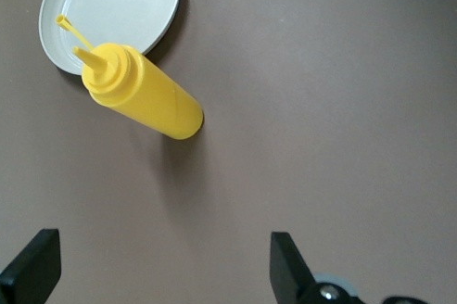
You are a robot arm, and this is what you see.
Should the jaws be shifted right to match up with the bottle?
no

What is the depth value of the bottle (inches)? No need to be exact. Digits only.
10

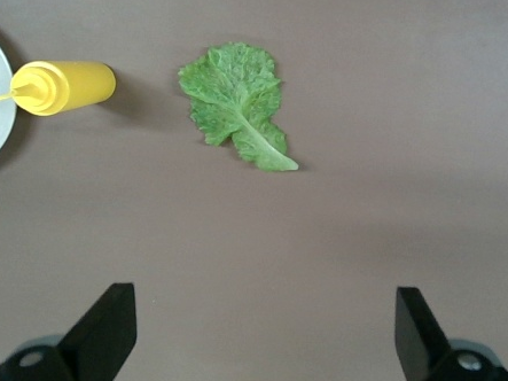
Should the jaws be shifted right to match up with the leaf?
no

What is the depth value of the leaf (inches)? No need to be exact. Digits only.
20

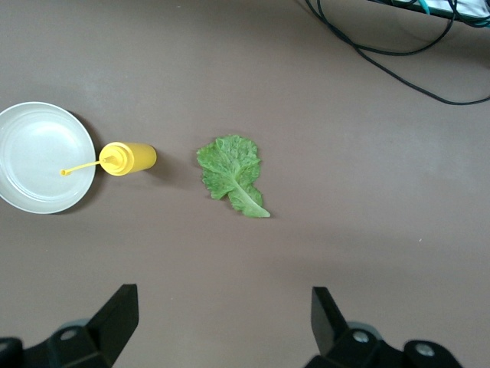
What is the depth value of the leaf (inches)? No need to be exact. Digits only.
21

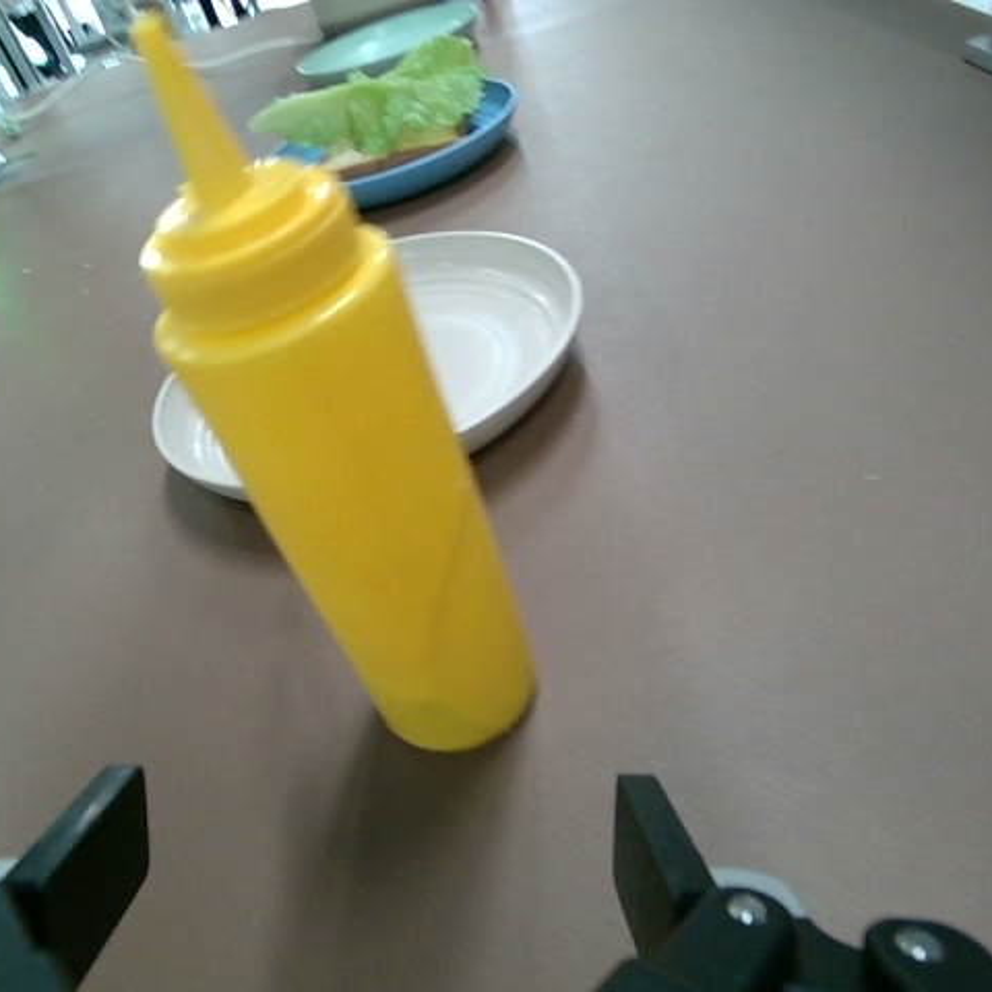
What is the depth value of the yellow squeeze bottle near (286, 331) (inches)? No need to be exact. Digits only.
5

